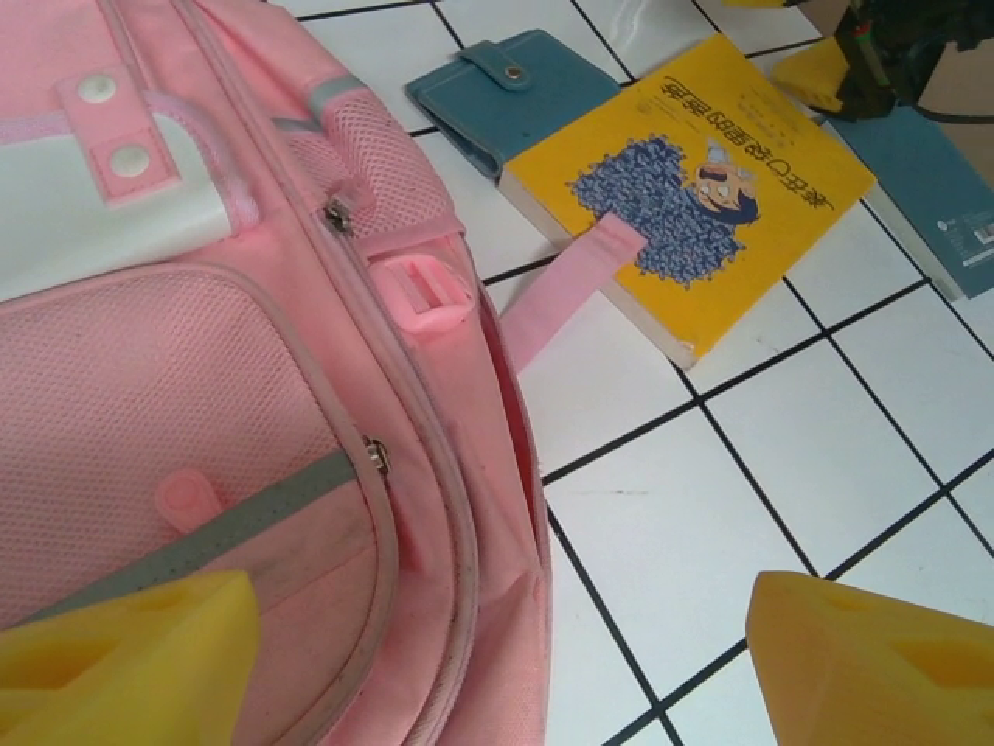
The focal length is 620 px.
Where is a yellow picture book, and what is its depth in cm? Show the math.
Location: (702, 156)
Endpoints: (606, 102), (780, 275)
Apparent size = sqrt((780 - 606)^2 + (275 - 102)^2) = 245 px
Actual size: about 14.1 cm
Distance from the camera = focal length * actual size / apparent size = 620 * 14.1 / 245 = 35.7 cm
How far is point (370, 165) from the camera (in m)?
0.260
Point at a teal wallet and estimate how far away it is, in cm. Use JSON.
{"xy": [505, 94], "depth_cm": 34.2}
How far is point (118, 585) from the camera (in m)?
0.151
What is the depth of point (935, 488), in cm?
31.7
